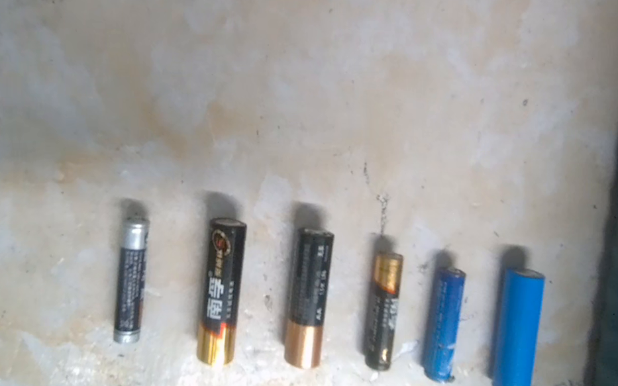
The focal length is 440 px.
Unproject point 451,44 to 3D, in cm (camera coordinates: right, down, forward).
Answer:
(5.4, -5.4, 17.7)

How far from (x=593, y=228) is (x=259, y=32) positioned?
160 mm

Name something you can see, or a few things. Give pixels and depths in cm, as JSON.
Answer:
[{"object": "bright blue battery", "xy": [517, 330], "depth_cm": 18.8}]

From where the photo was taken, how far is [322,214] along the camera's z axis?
0.573 ft

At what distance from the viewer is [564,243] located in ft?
0.658

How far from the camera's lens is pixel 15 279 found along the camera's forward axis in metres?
0.152

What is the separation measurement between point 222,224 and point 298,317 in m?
0.043

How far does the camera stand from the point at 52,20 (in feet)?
0.470

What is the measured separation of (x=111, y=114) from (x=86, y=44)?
2.4cm

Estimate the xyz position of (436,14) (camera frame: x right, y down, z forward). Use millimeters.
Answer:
(48, -64, 174)

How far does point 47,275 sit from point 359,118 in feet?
0.420

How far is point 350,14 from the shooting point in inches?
6.56

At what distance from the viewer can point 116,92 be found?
0.151 metres

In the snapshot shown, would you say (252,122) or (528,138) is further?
(528,138)

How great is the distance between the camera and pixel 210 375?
0.568ft

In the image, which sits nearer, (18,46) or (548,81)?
(18,46)

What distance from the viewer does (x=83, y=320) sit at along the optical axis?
15.9 centimetres

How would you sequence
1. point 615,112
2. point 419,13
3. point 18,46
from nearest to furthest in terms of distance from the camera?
point 18,46
point 419,13
point 615,112
